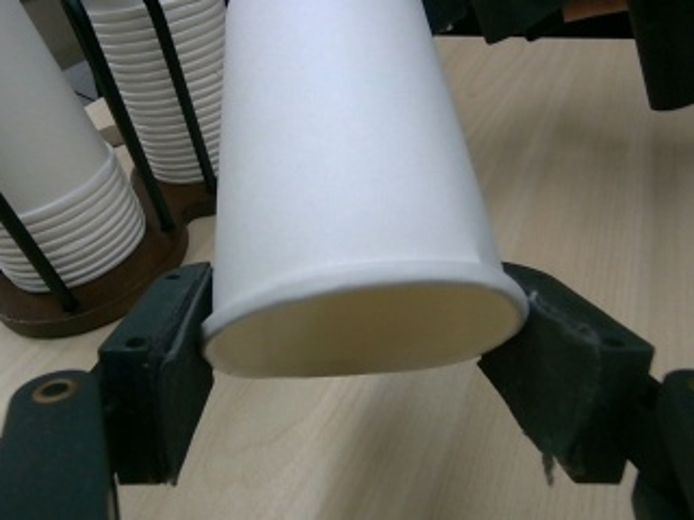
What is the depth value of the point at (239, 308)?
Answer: 0.067 m
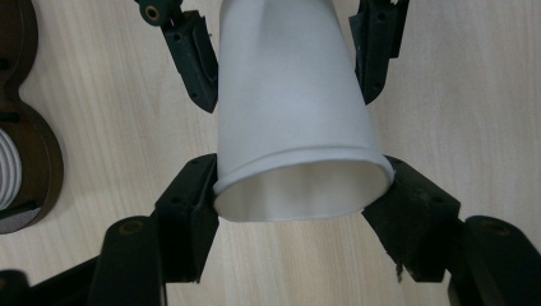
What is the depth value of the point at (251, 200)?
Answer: 0.100 m
